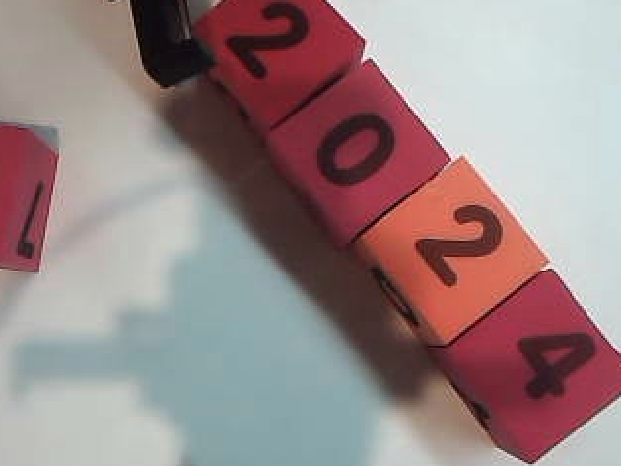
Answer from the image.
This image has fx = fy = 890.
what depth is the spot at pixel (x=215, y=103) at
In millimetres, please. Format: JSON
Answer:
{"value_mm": 386}
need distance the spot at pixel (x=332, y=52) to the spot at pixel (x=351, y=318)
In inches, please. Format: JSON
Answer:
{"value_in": 4.4}
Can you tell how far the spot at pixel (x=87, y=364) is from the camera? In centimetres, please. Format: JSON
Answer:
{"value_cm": 37.1}
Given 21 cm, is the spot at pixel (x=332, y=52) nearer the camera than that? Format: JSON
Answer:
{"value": false}
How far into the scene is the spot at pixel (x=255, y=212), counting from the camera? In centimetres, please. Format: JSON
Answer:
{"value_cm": 38.2}
